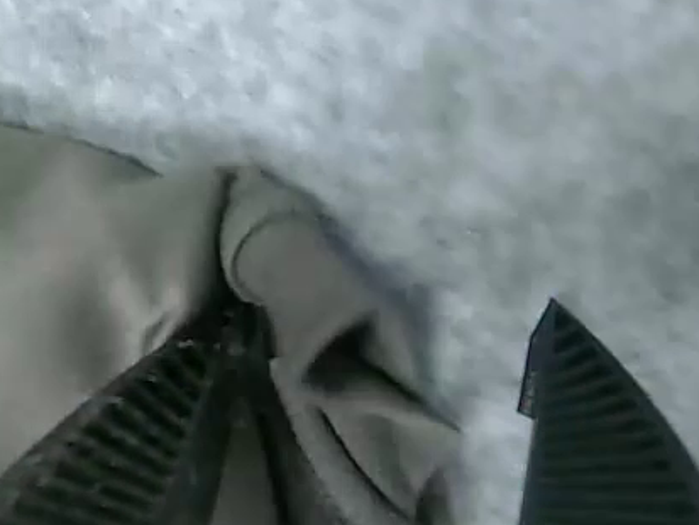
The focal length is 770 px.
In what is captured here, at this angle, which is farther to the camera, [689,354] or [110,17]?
[689,354]

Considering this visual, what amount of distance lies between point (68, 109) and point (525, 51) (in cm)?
6.5

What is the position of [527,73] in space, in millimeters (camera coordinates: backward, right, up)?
(-106, 24, 26)

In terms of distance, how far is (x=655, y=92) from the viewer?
0.108 meters

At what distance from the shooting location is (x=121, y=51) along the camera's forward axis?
0.104 metres

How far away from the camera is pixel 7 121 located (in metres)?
0.111

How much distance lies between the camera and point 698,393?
0.133 metres

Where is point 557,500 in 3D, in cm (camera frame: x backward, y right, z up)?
(-8.9, 2.3, -2.6)

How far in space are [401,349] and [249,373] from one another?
2.5 centimetres

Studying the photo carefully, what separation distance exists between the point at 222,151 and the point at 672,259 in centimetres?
7.1

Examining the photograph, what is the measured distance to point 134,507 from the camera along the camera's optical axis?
3.53 inches

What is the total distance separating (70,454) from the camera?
0.094 meters

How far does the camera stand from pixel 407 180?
114 millimetres

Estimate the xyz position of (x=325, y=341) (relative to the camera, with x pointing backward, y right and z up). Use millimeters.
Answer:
(-124, -4, -13)

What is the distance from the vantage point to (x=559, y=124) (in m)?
0.110

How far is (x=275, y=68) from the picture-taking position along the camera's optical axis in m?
0.105

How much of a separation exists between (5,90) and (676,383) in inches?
4.55

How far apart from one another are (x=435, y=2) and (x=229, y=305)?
58 mm

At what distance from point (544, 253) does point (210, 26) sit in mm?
60
